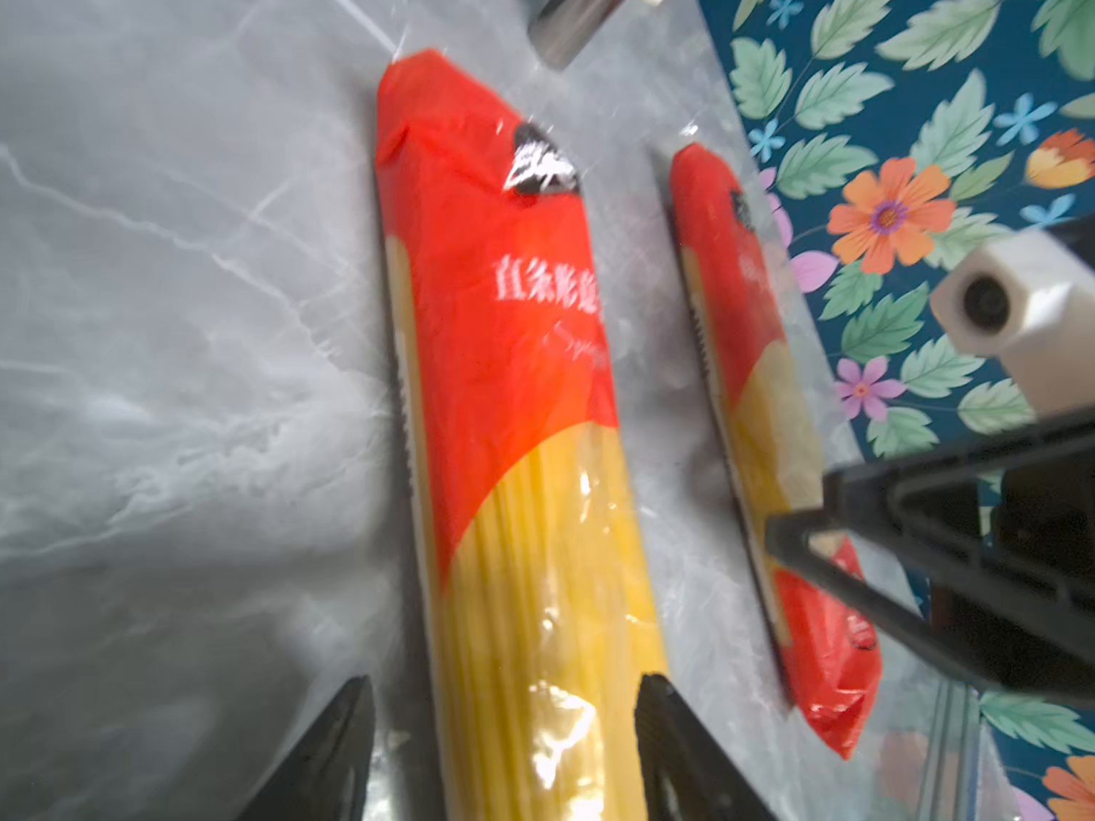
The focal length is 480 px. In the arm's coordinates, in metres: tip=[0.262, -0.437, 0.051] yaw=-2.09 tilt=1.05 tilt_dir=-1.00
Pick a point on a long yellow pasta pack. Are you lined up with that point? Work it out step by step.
Long yellow pasta pack: pixel (546, 643)
Spot straight below the gripper: (467, 702)
Offset right in the image ≈ 0.013 m
Offset up in the image ≈ 0.011 m
Image right, in the arm's axes = (cos(yaw), sin(yaw)) = (cos(-2.09), sin(-2.09)) = (-0.496, -0.868)
Image up, in the arm's axes = (-sin(yaw), cos(yaw)) = (0.868, -0.496)
Move = offset right × image right + offset up × image up = 0.013 × (-0.496, -0.868) + 0.011 × (0.868, -0.496) = (0.003, -0.017) m
New position = tip + move = (0.262, -0.437) + (0.003, -0.017) = (0.265, -0.454) m
Length of the move = √(0.003² + (-0.017)²) = 0.017 m
Lined up (within 0.02 m)? 0.017 < 0.02, so yes
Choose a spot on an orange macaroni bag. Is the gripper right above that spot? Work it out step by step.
Orange macaroni bag: pixel (824, 636)
Spot straight below the gripper: (467, 702)
Offset right in the image ≈ 0.199 m
Offset up in the image ≈ 0.014 m
Image right, in the arm's axes = (cos(yaw), sin(yaw)) = (cos(-2.09), sin(-2.09)) = (-0.496, -0.868)
Image up, in the arm's axes = (-sin(yaw), cos(yaw)) = (0.868, -0.496)
Move = offset right × image right + offset up × image up = 0.199 × (-0.496, -0.868) + 0.014 × (0.868, -0.496) = (-0.087, -0.180) m
New position = tip + move = (0.262, -0.437) + (-0.087, -0.180) = (0.175, -0.617) m
Length of the move = √((-0.087)² + (-0.180)²) = 0.200 m
Lined up (within 0.02 m)? 0.200 ≥ 0.02, so no
